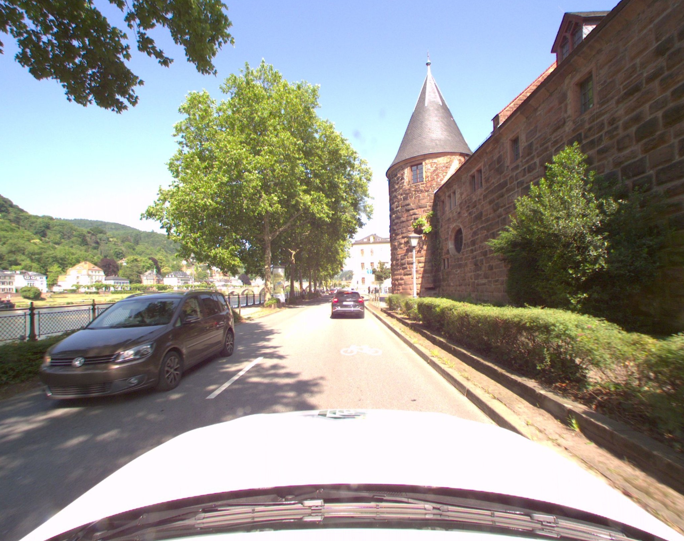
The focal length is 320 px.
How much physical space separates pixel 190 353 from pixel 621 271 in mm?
9808

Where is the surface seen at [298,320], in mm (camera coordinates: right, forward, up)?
(-2322, 16919, -2621)

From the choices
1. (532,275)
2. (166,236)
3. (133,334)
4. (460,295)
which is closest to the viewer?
(133,334)

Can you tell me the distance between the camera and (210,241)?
87.1 ft

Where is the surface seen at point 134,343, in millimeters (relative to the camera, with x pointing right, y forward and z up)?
(-3220, 4911, -1119)

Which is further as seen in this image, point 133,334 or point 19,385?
point 19,385

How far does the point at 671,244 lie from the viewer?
7.88m

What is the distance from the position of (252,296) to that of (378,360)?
29716 mm

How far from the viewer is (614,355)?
3207mm

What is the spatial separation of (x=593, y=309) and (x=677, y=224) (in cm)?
259

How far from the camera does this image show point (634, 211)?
8.43 metres

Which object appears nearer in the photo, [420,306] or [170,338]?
[170,338]

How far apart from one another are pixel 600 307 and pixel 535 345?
5.74m

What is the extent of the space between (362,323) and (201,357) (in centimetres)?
915

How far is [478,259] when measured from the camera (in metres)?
18.6

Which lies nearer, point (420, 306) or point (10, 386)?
point (10, 386)

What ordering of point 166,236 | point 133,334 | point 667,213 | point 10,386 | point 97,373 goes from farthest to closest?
point 166,236, point 667,213, point 10,386, point 133,334, point 97,373

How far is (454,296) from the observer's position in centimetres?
2063

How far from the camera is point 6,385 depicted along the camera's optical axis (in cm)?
552

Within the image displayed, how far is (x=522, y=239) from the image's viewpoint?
1125 centimetres

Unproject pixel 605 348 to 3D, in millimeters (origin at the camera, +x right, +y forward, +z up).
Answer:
(2665, 3260, -787)

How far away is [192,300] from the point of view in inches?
254

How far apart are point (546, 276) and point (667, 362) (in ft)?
27.1
